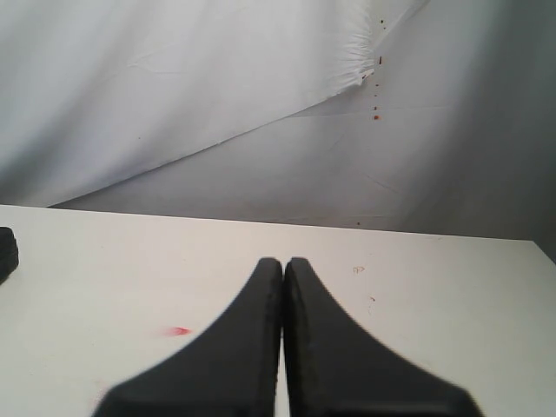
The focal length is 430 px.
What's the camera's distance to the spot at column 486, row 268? about 596mm
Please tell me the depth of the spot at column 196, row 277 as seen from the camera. about 551mm
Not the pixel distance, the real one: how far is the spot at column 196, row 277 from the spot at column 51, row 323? about 166mm
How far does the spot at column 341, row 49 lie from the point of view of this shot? about 816mm
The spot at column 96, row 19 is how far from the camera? about 817mm
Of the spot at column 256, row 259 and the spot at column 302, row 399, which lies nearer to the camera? the spot at column 302, row 399
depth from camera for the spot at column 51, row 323 about 463mm
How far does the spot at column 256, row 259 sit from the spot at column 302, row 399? about 538mm
